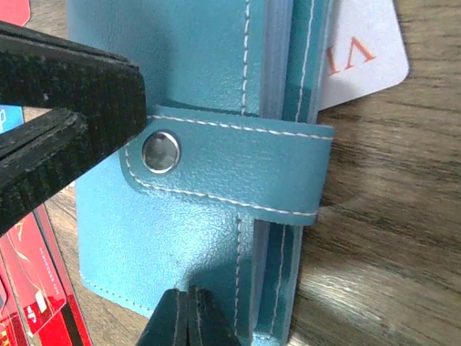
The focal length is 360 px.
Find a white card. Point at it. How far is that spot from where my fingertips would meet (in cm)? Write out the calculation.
Where the fingertips would meet: at (187, 310), depth ≈ 9.5 cm
White card: at (366, 59), depth ≈ 7.7 cm
Forward = object depth - fingertip depth = 7.7 - 9.5 = -1.8 cm
Right of the fingertips ≈ 3.9 cm
Down from the fingertips ≈ -6.1 cm
Distance = sqrt(forward^2 + right^2 + down^2) = sqrt((-1.8)^2 + 3.9^2 + (-6.1)^2) = 7.5 cm
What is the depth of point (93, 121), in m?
0.073
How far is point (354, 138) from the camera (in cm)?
8.1
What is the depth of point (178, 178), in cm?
8.4
